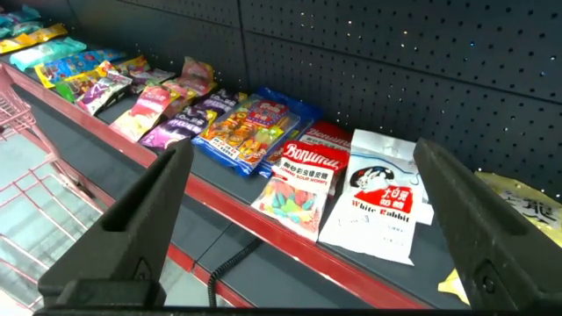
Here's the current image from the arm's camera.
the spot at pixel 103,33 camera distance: 40.5 inches.
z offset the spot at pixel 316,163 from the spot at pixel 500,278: 17.3 inches.
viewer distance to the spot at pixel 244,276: 33.1 inches.
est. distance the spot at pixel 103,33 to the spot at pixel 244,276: 38.4 inches.
